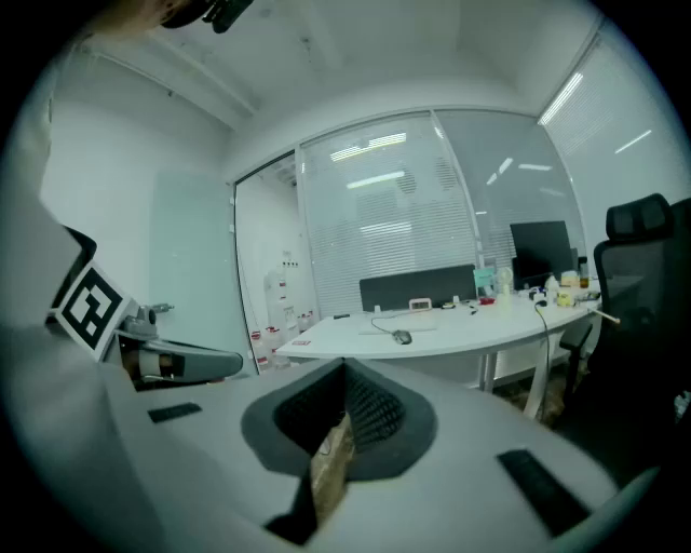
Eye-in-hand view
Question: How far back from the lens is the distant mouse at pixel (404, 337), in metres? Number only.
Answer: 0.57

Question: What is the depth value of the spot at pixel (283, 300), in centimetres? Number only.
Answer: 223

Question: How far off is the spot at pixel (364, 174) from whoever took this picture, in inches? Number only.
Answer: 46

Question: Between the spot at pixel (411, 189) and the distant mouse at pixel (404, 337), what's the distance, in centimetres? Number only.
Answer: 105

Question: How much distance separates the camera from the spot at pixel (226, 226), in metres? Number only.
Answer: 1.47

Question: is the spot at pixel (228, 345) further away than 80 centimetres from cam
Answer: Yes.

